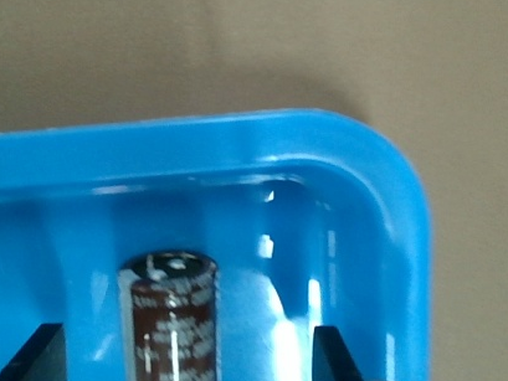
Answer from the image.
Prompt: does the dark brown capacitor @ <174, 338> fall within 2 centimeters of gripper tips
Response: No.

